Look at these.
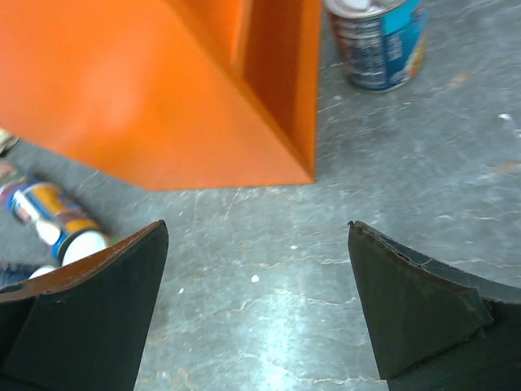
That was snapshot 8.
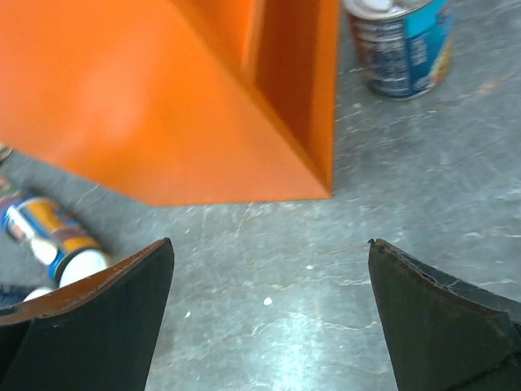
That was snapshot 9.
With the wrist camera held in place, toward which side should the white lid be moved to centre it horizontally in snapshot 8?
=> Right.
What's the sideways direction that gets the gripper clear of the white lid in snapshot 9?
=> Right.
